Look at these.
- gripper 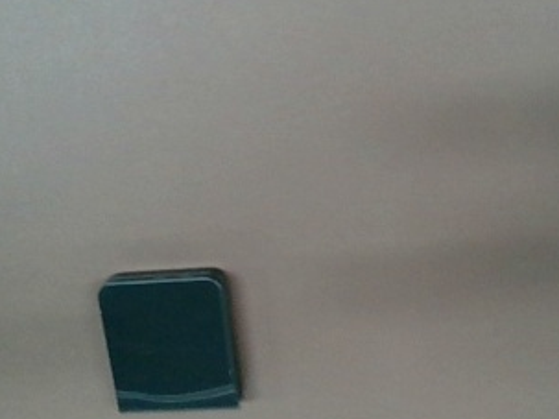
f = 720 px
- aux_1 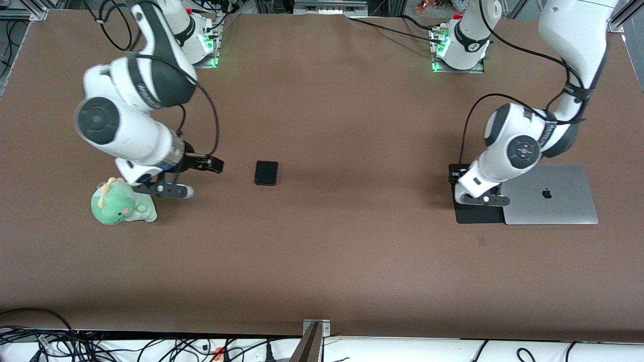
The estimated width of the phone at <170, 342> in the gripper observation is 7.4 centimeters.
